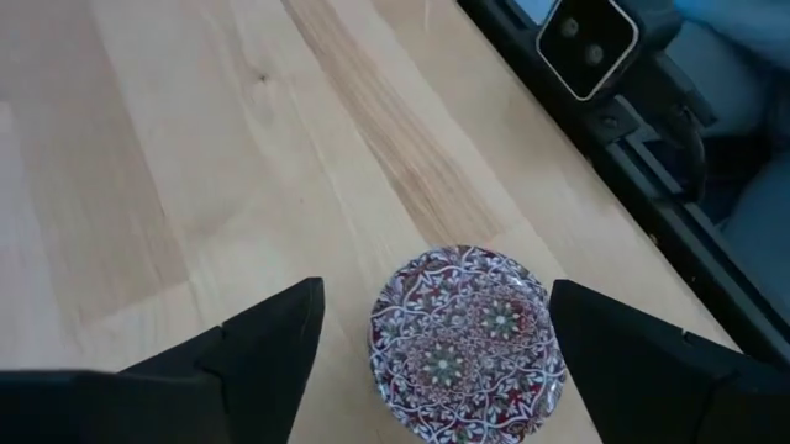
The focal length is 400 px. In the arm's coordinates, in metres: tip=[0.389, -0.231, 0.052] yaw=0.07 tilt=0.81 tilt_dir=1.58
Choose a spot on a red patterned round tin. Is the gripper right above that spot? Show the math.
Red patterned round tin: at (467, 327)
Spot straight below the gripper: (428, 311)
Gap right in the picture ≈ 0.013 m
Gap up in the picture ≈ -0.005 m
Picture right, in the arm's axes = (cos(yaw), sin(yaw)) = (cos(0.07), sin(0.07)) = (0.998, 0.070)
Picture up, in the arm's axes = (-sin(yaw), cos(yaw)) = (-0.070, 0.998)
Move = gap right × picture right + gap up × picture up = 0.013 × (0.998, 0.070) + (-0.005) × (-0.070, 0.998) = (0.013, -0.004) m
Goal = tip + move = (0.389, -0.231) + (0.013, -0.004) = (0.402, -0.235) m
Length of the move = √(0.013² + (-0.004)²) = 0.014 m
Lined up (within 0.02 m)? 0.014 < 0.02, so yes
